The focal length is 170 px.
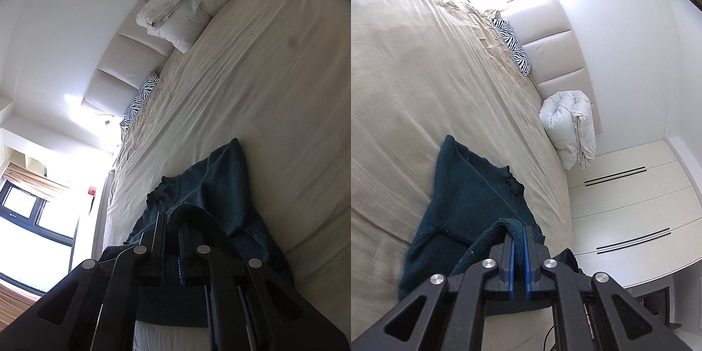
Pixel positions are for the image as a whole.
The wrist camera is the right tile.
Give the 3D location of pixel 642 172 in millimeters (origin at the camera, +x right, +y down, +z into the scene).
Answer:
(1623, -63, 1979)

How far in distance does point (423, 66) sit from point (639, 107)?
2.414 metres

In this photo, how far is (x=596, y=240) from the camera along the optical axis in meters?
1.714

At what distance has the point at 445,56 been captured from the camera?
30.5cm

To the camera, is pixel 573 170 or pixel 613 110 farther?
pixel 573 170

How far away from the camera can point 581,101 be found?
4.362 feet

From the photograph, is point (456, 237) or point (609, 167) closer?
point (456, 237)

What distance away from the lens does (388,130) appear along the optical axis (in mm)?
153

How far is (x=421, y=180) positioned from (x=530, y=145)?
0.658 metres

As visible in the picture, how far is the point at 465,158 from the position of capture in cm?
29.6

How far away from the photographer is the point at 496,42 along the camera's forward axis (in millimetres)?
855

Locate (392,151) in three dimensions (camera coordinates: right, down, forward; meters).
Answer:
(-0.161, -0.032, 0.158)

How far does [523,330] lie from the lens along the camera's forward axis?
1.063 feet

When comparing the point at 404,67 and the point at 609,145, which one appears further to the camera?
the point at 609,145

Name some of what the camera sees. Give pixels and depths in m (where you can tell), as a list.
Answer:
- dark teal knitted sweater (464, 199): 0.263 m
- padded headboard (553, 47): 1.329 m
- folded white duvet (572, 127): 1.294 m
- zebra-print pillow (513, 42): 1.088 m
- beige bed sheet (379, 105)

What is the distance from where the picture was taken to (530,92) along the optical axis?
4.370 ft

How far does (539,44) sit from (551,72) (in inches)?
12.96

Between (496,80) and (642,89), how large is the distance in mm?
2001
